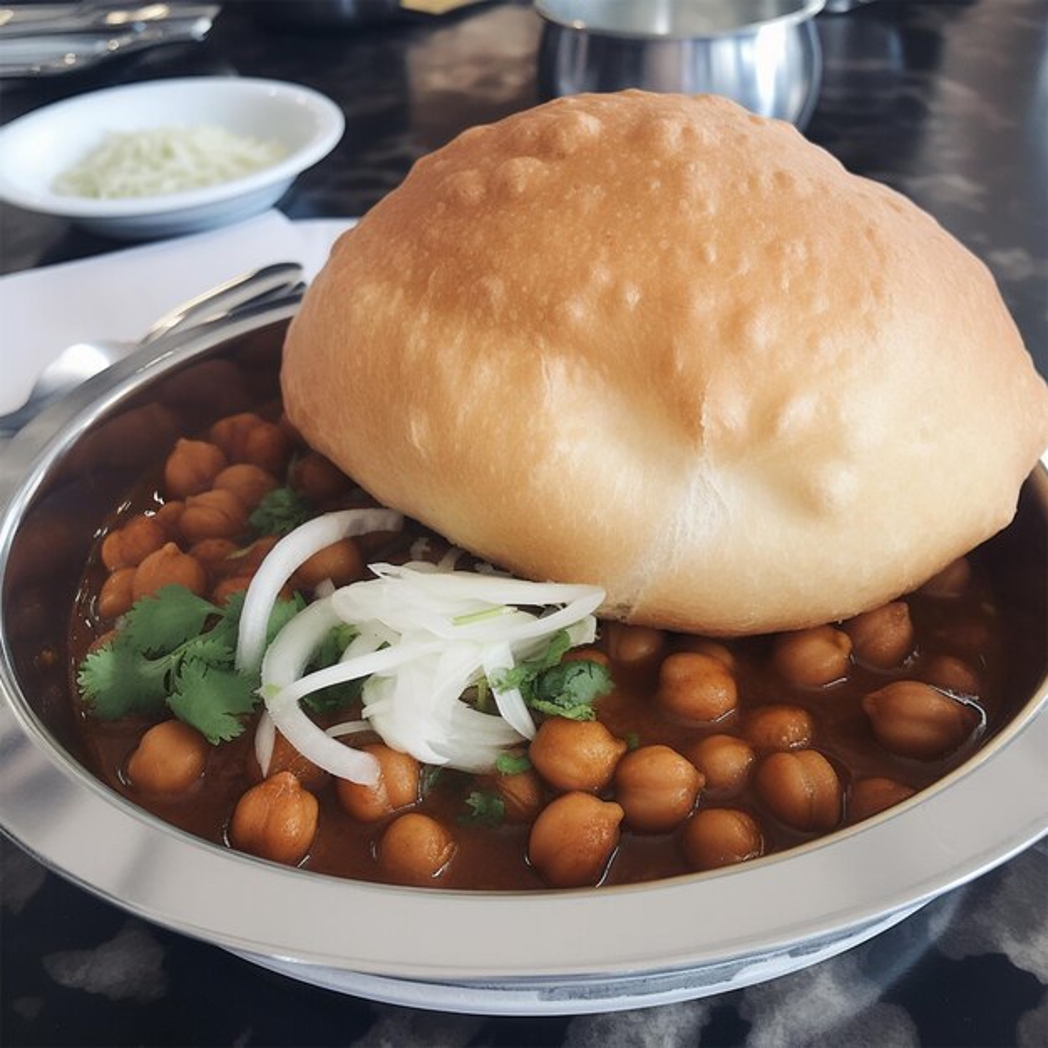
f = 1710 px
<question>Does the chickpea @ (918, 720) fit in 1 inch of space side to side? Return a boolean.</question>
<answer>true</answer>
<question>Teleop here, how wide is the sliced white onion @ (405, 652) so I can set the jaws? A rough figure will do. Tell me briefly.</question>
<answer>Edge to edge, the sliced white onion @ (405, 652) spans 2 inches.</answer>
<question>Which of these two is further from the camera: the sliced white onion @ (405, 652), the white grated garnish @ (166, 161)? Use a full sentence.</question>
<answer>Measured from the camera, the farther of the sliced white onion @ (405, 652) and the white grated garnish @ (166, 161) is the white grated garnish.</answer>
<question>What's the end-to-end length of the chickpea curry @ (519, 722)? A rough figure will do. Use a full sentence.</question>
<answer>The object referred to as the chickpea curry @ (519, 722) is roughly 6 inches long.</answer>
